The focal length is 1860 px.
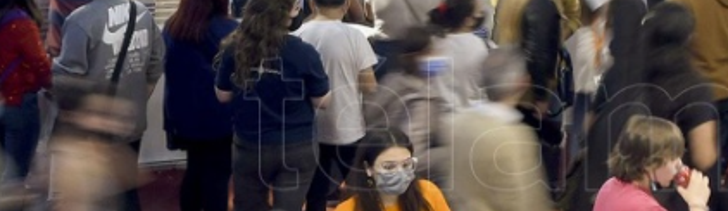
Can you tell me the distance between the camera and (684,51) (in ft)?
20.8

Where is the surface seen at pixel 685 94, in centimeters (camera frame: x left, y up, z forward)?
(-108, 4, 618)

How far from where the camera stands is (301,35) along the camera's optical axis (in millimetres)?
6610

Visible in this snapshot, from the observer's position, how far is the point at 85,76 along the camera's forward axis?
677 cm

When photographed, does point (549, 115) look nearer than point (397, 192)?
No

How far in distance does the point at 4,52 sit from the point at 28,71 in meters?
0.12

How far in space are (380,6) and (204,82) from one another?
121 cm

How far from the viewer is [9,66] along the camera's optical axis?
6.97m

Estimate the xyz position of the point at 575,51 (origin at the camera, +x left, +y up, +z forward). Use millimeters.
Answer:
(-823, 212, 7201)

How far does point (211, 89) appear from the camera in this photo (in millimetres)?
6752

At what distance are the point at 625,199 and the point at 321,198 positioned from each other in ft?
7.02

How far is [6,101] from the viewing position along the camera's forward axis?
711 centimetres

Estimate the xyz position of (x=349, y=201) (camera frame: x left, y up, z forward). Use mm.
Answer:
(41, -273, 5319)

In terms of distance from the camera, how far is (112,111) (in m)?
5.54

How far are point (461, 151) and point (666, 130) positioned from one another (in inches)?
26.8

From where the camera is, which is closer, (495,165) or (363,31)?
(495,165)

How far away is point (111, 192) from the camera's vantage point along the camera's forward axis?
5.51m

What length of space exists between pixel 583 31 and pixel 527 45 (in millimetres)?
295

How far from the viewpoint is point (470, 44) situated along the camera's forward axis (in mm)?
6633

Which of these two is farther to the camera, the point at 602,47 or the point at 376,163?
the point at 602,47

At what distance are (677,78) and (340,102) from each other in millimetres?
1237
